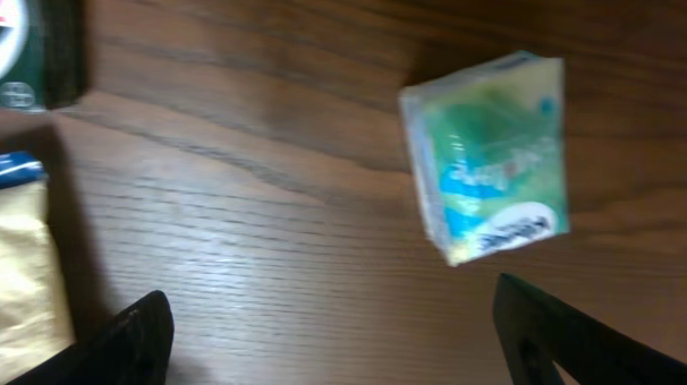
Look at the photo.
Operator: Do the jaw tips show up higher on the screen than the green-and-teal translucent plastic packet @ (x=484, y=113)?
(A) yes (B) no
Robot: (B) no
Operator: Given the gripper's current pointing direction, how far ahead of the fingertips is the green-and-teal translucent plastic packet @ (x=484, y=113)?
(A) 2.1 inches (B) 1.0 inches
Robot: (A) 2.1 inches
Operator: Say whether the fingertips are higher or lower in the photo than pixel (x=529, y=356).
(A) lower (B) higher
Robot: (B) higher
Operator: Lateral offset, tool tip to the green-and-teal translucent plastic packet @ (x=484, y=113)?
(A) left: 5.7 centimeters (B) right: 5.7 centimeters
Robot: (B) right: 5.7 centimeters
